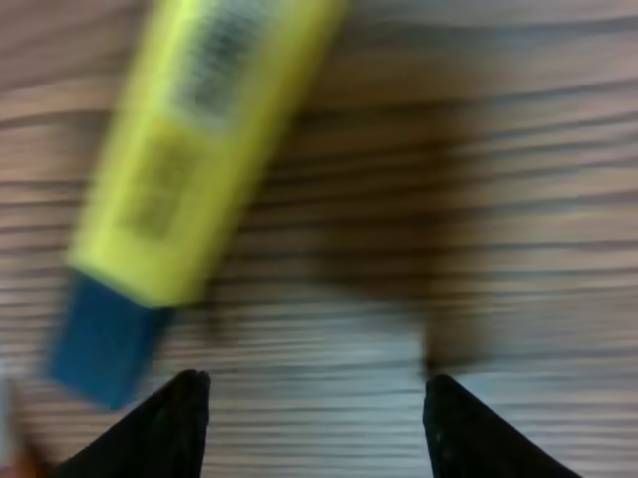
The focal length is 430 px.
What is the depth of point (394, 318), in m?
0.099
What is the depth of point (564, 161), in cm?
8.3
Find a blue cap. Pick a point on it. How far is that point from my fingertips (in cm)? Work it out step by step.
Where the fingertips would meet: pixel (318, 395), depth ≈ 9.5 cm
Blue cap: pixel (108, 343), depth ≈ 9.4 cm
Forward = object depth − fingertip depth = 9.4 − 9.5 = -0.1 cm
Right of the fingertips ≈ -4.6 cm
Down from the fingertips ≈ -1.1 cm
Straight-line distance = √(forward² + right² + down²) = √((-0.1)² + (-4.6)² + (-1.1)²) = 4.7 cm
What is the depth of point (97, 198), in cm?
10.0
